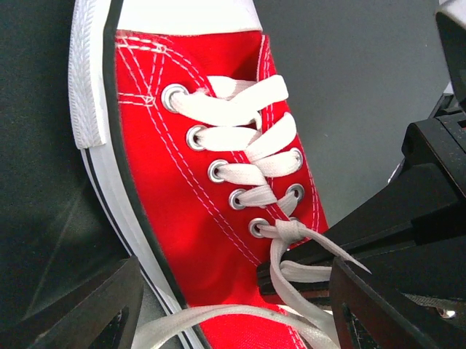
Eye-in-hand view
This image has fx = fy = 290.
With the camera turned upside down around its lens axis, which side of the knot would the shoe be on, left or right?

Right.

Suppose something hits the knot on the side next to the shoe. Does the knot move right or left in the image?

Right.

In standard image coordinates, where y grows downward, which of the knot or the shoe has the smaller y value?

The shoe.

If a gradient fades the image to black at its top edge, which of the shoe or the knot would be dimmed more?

The shoe.

